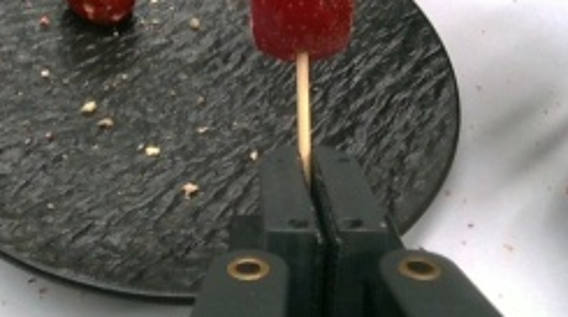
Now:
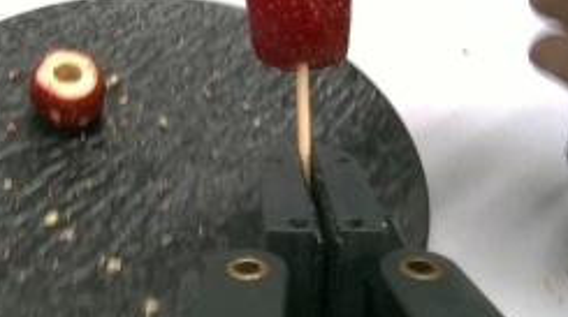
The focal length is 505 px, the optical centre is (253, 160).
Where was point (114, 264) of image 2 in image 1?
[152, 149]
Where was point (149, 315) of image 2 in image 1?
[188, 194]
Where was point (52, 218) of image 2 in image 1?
[89, 105]
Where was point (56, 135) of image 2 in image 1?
[90, 28]
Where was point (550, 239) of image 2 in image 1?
out of view
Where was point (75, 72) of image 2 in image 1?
out of view
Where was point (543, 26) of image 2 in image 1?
out of view
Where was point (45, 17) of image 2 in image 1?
out of view
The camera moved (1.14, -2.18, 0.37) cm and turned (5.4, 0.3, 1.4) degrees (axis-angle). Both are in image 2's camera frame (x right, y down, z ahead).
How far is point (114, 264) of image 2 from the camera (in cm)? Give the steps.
In image 1: (152, 149)
Lens distortion: small
With the camera's turn undone = (152, 149) rotated by (-5.4, -0.3, -1.4) degrees = (149, 199)
Shift in y = 199 - 264 = -65 px
Pixels from centre = 199 - 160 = 39 px
Depth = (focal length × move down - pixels from centre × move ahead) / shift = (505 × (-2.18) - 39 × 0.37) / (-65) = (-1100.9 - 14.43) / (-65) = -1115.33 / (-65) = 17.2 cm
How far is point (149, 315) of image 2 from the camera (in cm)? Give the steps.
In image 1: (188, 194)
Lens distortion: small
With the camera's turn undone = (188, 194) rotated by (-5.4, -0.3, -1.4) degrees = (186, 244)
Shift in y = 244 - 315 = -71 px
Pixels from centre = 244 - 160 = 84 px
Depth = (focal length × move down - pixels from centre × move ahead) / shift = (505 × (-2.18) - 84 × 0.37) / (-71) = (-1100.9 - 31.08) / (-71) = -1131.98 / (-71) = 15.9 cm
